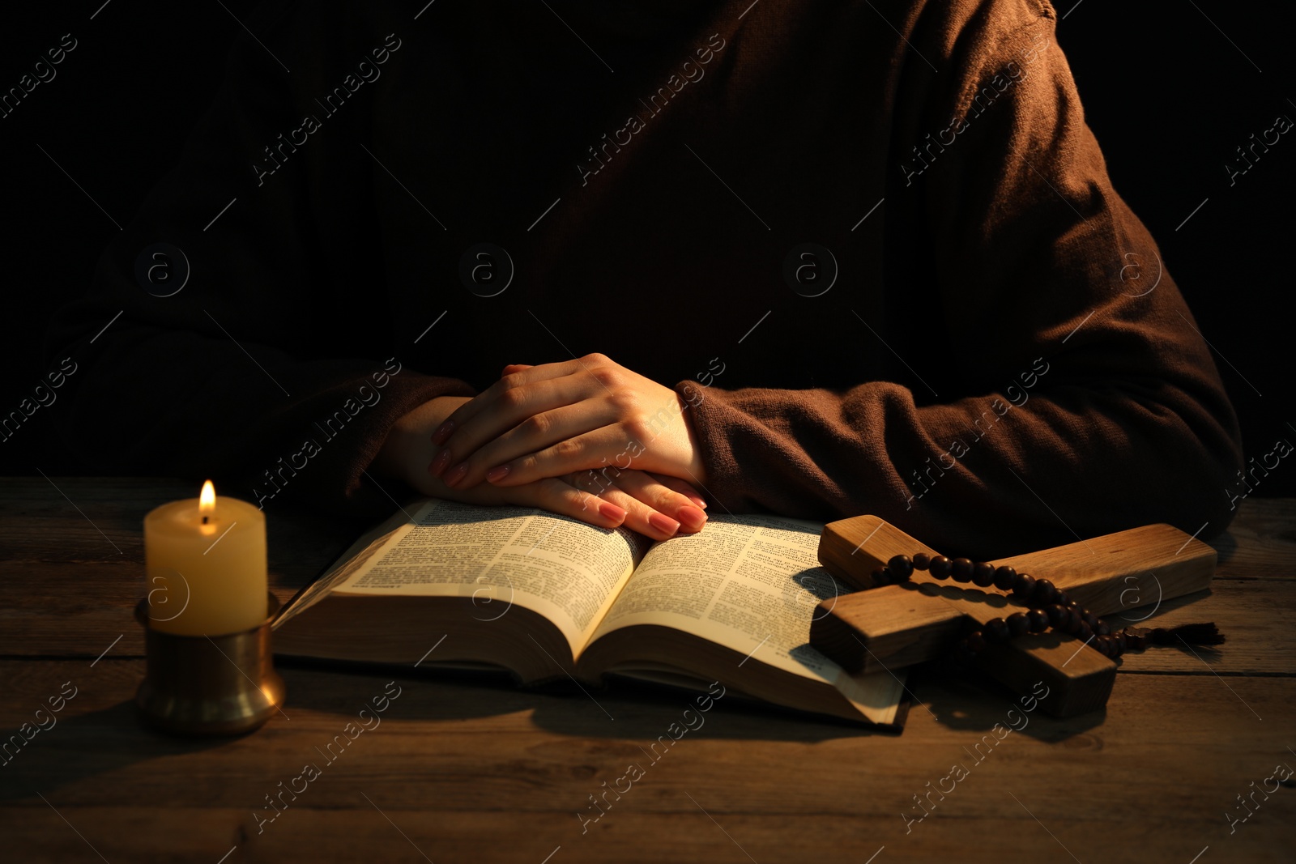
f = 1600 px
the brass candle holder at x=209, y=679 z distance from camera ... 30.5 inches
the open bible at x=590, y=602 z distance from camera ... 34.0 inches
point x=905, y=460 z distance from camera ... 40.1 inches
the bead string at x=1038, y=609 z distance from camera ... 34.0 inches
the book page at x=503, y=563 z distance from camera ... 34.3 inches
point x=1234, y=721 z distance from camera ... 32.4 inches
